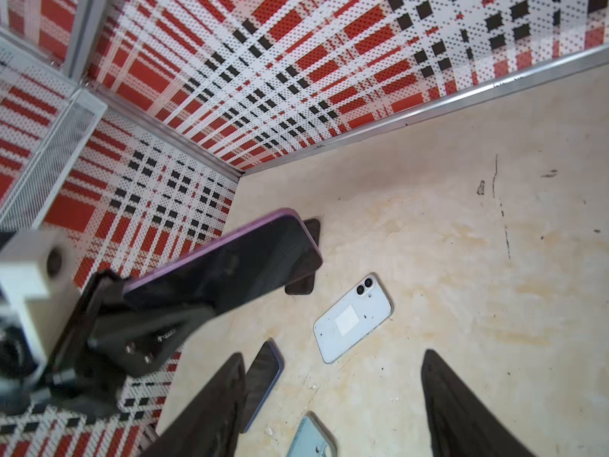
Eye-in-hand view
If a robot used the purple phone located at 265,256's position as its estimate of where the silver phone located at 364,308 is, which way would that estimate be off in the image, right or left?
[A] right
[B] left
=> B
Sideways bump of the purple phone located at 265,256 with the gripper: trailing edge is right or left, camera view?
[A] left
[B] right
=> B
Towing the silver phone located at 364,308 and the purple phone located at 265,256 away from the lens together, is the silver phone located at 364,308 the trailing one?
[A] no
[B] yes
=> A
